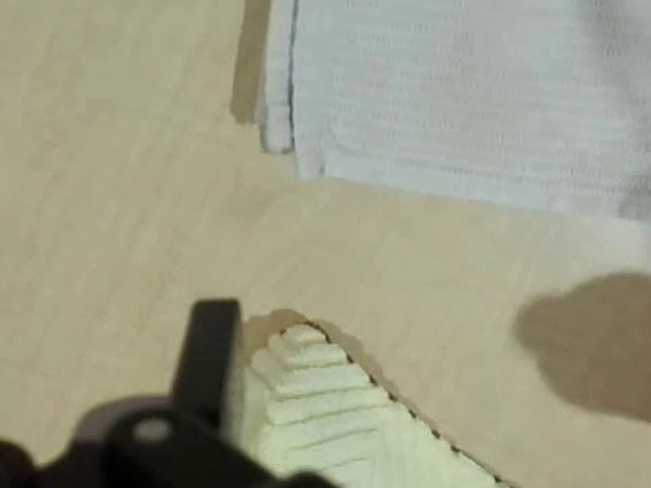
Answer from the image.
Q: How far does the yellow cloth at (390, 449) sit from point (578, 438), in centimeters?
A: Somewhere around 9.2 cm.
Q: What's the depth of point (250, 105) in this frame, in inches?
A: Looks like 15.5 in.
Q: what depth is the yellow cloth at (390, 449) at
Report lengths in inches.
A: Close to 17.0 in.
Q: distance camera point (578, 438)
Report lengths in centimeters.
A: I'd say 45.7 cm.
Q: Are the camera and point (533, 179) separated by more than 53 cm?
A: nope
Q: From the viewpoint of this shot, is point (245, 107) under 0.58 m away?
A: yep
